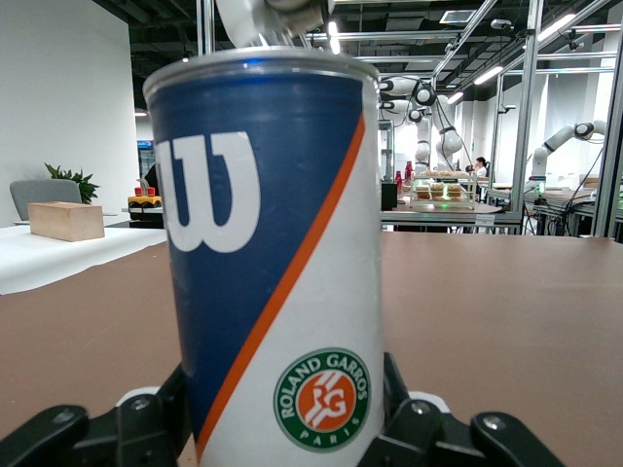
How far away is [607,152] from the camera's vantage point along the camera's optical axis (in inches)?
41.47

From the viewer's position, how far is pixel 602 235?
1.100m

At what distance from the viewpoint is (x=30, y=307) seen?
1.694 feet

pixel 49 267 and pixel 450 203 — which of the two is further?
pixel 450 203

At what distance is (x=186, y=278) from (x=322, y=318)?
40 mm

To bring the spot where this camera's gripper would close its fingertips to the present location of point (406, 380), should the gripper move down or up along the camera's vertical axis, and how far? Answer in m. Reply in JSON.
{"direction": "down", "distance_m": 0.067}

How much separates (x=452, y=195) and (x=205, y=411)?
201.1 centimetres

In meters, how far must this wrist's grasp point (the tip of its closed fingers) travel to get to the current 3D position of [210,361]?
0.067

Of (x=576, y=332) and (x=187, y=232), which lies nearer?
(x=187, y=232)

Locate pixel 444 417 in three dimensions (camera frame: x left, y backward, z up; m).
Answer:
(-0.038, -0.110, -0.053)

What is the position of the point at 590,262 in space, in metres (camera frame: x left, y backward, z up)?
(-0.579, -0.785, -0.051)

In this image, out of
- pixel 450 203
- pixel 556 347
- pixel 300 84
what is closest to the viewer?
pixel 300 84

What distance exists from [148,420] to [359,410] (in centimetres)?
6.0

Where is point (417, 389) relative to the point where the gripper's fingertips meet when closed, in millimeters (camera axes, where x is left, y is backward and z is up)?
(-100, -164, -70)

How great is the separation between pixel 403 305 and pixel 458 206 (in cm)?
154.5

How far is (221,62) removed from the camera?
9.0 cm

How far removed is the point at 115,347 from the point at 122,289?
224 mm

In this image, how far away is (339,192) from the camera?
0.100m

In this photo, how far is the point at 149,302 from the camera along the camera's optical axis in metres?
0.540

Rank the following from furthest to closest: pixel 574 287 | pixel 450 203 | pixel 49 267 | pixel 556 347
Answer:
pixel 450 203 > pixel 49 267 > pixel 574 287 > pixel 556 347

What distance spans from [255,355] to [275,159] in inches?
2.06

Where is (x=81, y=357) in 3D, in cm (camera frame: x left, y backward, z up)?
(23.8, -38.1, -12.2)

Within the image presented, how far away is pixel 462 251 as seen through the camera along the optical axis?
0.879 m

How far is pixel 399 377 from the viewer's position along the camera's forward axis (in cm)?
13.3

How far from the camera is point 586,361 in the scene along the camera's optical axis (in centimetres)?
37.6

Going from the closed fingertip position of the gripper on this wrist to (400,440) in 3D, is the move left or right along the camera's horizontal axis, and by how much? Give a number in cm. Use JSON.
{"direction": "right", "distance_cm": 3.2}

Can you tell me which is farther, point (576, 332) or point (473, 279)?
point (473, 279)
